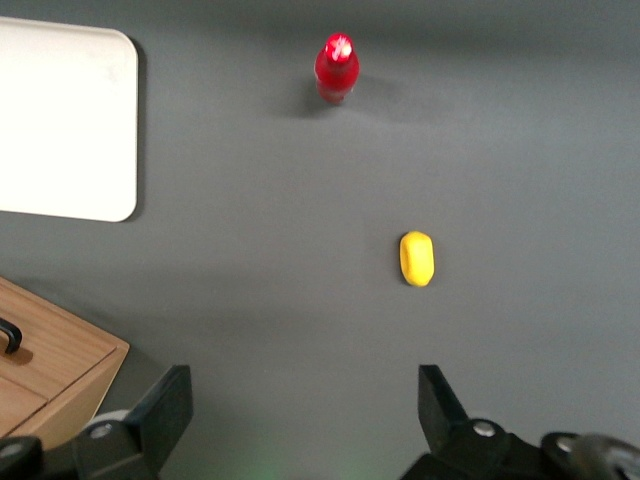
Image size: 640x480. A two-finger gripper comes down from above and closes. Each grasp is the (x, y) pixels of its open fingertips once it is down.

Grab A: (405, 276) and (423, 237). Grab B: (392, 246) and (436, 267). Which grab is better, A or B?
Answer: B

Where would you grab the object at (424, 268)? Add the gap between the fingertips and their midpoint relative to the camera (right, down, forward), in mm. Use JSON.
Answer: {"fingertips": [[393, 259], [435, 255]], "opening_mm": 64, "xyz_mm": [134, 25, 578]}

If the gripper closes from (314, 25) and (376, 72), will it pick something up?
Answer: Yes

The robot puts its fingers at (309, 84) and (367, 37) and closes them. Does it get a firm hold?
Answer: Yes

